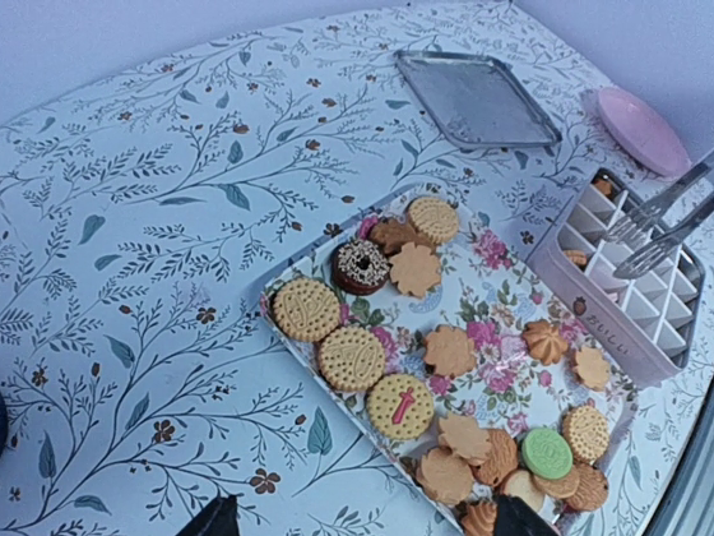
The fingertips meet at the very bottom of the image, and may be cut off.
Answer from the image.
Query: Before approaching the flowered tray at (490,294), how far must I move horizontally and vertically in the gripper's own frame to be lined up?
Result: 10.7 cm right, 6.6 cm down.
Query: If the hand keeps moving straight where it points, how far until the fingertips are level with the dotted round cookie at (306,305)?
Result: 21.8 cm.
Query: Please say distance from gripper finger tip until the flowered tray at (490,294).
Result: 30.1 cm.
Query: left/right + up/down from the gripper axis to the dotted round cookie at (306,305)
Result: 4.4 cm left, 5.0 cm down.
